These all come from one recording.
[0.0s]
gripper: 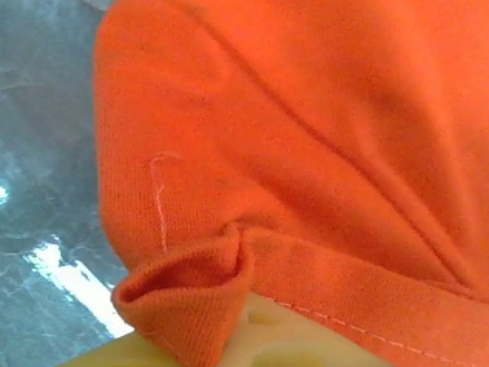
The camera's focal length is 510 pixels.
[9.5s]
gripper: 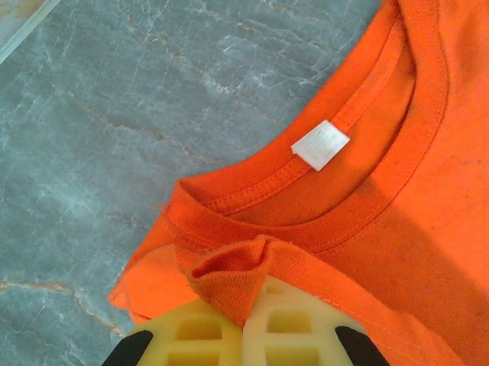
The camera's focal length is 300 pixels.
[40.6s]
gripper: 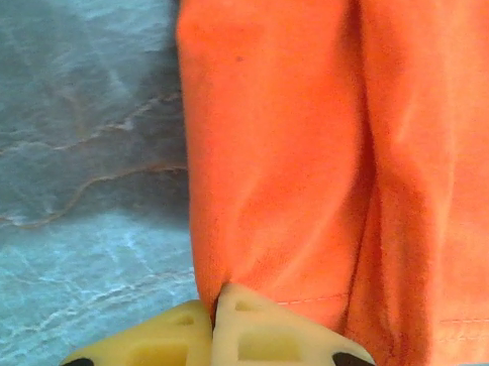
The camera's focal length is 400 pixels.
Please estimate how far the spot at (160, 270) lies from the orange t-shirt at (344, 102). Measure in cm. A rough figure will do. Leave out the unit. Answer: 8
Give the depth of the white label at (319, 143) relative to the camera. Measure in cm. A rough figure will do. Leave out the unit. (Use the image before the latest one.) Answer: 18
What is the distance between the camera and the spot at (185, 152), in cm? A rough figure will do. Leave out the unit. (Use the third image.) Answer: 12
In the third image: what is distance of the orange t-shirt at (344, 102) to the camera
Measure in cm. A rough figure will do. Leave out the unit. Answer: 14
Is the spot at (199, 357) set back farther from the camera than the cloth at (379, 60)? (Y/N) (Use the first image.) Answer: N
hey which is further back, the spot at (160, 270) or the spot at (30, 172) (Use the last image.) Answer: spot at (160, 270)
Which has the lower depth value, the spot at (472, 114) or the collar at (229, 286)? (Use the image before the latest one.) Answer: collar at (229, 286)
